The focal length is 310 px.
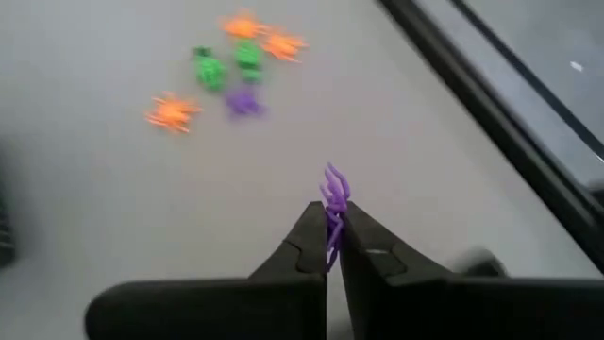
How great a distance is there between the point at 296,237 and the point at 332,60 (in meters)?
0.195

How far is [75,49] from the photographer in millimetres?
217

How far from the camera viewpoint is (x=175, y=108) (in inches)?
8.29

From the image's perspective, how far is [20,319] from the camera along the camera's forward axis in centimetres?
16.2

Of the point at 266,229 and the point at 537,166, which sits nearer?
the point at 266,229

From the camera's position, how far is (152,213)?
18.8cm

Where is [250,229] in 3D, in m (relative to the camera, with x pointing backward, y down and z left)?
(-0.193, 0.039, 0.032)

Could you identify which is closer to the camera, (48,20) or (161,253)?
(161,253)

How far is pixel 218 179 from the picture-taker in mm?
200

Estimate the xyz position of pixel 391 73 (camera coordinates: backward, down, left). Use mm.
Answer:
(-244, -75, -72)

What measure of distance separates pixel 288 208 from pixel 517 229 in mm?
163

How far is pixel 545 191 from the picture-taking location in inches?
8.71

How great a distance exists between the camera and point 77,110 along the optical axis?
0.202 m

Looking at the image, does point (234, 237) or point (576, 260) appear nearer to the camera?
point (234, 237)

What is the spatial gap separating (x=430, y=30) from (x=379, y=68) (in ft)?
0.178

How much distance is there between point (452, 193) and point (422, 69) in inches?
4.08

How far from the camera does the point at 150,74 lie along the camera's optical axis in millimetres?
218

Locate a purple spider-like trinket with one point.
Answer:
(335, 192)
